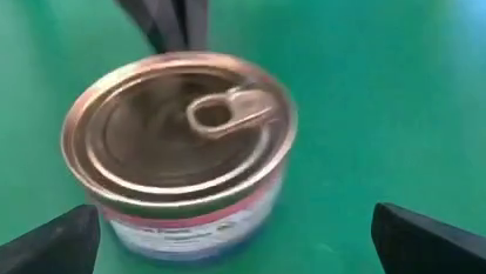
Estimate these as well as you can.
Say how far the tool tip is from the tin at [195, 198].
Answer: about 0.015 meters
How far forward is the shiny pull-tab lid, measured from the fingertips along where the gripper points?
Answer: about 0.043 meters
Which one, up or down in the camera frame, makes the tool point straight at the shiny pull-tab lid?
Answer: up
Sideways adjustment for the shiny pull-tab lid?
Answer: left by 0.001 meters
